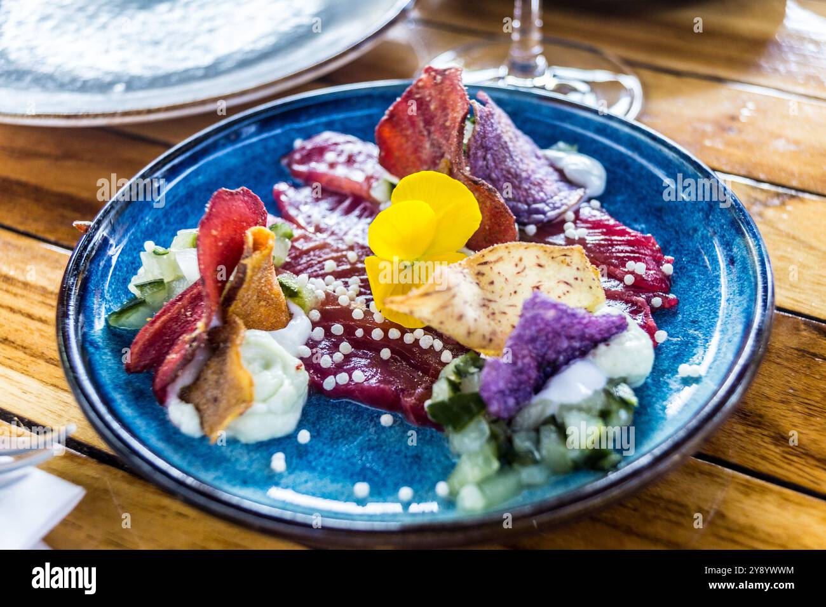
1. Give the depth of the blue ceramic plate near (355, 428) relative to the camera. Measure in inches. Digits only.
14
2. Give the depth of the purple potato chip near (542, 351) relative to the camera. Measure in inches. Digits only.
14
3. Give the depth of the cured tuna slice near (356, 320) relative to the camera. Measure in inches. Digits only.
16
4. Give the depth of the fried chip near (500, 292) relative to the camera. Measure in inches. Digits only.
15
